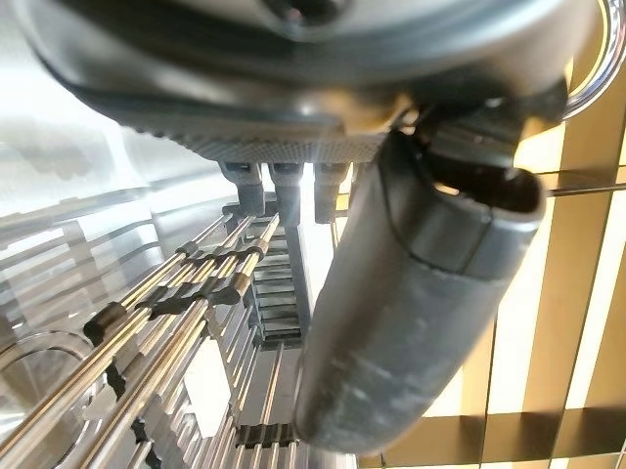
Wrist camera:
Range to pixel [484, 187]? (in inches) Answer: 2.4 in
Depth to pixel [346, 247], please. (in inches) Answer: 2.4 in
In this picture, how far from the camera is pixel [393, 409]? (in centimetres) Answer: 6.5 cm
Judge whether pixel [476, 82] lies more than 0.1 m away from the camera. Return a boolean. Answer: False
